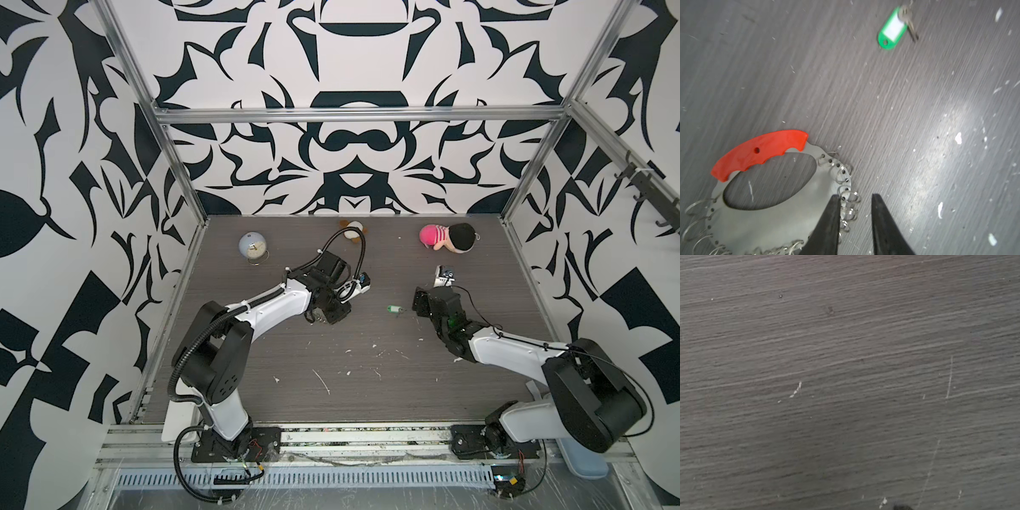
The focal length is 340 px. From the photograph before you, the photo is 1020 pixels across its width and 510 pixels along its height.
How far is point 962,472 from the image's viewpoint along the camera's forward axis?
0.685 feet

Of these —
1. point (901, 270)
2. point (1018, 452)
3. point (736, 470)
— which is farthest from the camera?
point (901, 270)

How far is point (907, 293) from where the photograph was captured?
255mm

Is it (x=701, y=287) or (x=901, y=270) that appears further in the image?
(x=901, y=270)

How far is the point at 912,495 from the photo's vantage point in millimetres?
200

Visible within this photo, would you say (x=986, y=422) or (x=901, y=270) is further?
(x=901, y=270)

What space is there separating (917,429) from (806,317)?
0.097 m

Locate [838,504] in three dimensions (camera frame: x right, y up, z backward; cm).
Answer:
(-0.9, -5.9, -19.2)

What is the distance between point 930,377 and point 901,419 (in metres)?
0.033

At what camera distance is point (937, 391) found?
227 mm

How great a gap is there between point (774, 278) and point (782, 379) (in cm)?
8.0

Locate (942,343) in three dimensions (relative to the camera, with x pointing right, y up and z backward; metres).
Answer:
(0.057, 0.025, -0.241)

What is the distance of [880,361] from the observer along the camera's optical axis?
0.230 meters

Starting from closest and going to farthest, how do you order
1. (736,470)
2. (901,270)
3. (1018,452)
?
(736,470)
(1018,452)
(901,270)

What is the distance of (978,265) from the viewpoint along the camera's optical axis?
0.274m

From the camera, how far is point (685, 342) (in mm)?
215

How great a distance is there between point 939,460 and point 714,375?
139 mm

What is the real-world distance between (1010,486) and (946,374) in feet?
0.204

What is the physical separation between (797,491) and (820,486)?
0.012m

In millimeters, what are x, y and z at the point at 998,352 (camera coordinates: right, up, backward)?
(89, 20, -244)

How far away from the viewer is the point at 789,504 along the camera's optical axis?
0.188 m

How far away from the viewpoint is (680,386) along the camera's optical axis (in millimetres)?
203

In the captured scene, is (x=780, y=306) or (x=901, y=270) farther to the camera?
(x=901, y=270)
